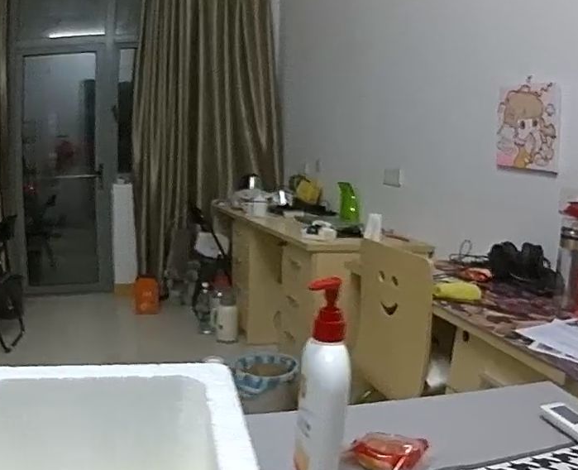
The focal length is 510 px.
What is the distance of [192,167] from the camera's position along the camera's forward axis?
12.701ft

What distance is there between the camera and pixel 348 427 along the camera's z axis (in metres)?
0.562

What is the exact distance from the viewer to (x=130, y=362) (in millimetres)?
2542

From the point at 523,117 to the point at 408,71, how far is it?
0.822m

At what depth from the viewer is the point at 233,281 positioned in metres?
3.138

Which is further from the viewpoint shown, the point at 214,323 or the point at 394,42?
the point at 214,323

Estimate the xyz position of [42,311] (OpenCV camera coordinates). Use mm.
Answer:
(-1759, 496, 3322)

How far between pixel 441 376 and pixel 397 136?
1502mm

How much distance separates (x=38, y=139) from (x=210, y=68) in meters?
1.431

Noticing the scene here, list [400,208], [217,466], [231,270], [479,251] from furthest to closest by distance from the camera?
1. [231,270]
2. [400,208]
3. [479,251]
4. [217,466]

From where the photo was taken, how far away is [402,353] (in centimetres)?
131.0

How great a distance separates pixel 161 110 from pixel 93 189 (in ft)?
2.696

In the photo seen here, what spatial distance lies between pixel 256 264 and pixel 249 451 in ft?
8.302

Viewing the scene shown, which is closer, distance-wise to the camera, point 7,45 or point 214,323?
point 214,323

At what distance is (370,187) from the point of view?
8.931ft

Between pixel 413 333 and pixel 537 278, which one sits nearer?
pixel 413 333

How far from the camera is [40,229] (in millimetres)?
3693

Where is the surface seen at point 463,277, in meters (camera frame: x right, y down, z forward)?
(0.519, 0.109, 1.455)

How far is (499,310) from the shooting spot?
1156mm

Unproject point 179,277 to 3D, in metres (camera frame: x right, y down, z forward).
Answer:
(-0.788, 0.301, 3.631)

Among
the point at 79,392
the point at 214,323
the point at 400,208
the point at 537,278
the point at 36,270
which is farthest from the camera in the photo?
the point at 36,270

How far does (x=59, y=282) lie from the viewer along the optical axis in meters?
3.791

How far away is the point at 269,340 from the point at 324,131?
139.2 centimetres
